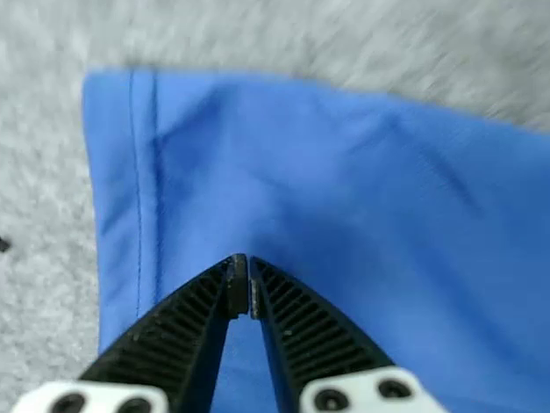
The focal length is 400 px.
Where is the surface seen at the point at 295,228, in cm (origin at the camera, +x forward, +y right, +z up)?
(12.9, 0.7, -0.7)

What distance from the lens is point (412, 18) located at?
0.113 metres

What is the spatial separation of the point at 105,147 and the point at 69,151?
0.013 metres

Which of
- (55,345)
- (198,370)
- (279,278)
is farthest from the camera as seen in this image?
(55,345)

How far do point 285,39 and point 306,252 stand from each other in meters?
0.065

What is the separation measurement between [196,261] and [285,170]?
0.140 feet

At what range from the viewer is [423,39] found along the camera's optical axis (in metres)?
0.115

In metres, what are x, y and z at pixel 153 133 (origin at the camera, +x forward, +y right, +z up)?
(0.116, -0.036, 0.021)

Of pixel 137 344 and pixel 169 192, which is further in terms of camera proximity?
pixel 169 192

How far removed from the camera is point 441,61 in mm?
117

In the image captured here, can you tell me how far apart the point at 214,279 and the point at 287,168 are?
0.040m

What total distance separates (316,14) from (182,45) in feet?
0.126

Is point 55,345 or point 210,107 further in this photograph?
point 55,345

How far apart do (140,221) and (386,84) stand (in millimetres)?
85

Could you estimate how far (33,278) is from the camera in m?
0.135

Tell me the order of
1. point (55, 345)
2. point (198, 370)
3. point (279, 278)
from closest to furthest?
1. point (198, 370)
2. point (279, 278)
3. point (55, 345)

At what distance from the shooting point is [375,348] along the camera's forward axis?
87 mm

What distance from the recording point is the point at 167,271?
132 mm

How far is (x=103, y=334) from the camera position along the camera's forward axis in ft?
0.454

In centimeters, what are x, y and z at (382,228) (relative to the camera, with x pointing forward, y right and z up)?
(12.8, 3.4, -0.7)

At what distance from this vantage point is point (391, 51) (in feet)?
0.379

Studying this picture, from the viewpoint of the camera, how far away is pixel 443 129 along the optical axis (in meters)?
0.120

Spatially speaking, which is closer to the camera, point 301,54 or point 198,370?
point 198,370
